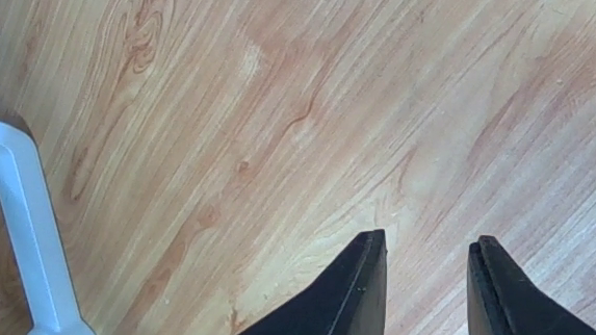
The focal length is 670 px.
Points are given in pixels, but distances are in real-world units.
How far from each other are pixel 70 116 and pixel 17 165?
5.0 cm

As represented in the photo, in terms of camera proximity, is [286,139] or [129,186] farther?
[129,186]

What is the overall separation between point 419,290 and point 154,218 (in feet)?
0.65

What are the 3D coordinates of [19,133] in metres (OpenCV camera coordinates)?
(-0.190, -0.024, 0.511)

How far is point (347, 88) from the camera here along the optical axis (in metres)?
0.36

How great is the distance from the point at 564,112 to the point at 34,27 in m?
0.37

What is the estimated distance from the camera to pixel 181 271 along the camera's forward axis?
479mm

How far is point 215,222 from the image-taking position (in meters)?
0.45

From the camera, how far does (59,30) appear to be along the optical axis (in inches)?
19.15

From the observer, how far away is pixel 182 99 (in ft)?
1.43

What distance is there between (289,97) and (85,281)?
0.25m

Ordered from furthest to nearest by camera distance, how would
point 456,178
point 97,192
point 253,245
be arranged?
1. point 97,192
2. point 253,245
3. point 456,178

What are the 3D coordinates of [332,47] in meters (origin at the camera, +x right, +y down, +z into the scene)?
(0.020, -0.064, 0.364)

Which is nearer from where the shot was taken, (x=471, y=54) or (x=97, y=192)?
(x=471, y=54)

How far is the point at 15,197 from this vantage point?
51.2cm

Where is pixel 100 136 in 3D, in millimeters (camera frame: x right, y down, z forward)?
(-131, -21, 490)

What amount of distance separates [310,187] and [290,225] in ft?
0.10

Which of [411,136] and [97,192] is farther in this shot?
[97,192]

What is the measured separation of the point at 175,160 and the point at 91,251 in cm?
12.2

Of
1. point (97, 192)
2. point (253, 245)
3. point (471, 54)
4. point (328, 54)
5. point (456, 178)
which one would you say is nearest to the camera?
point (471, 54)

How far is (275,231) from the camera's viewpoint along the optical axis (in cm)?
42.1

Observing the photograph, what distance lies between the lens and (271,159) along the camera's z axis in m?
0.41

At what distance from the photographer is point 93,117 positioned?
48.8cm
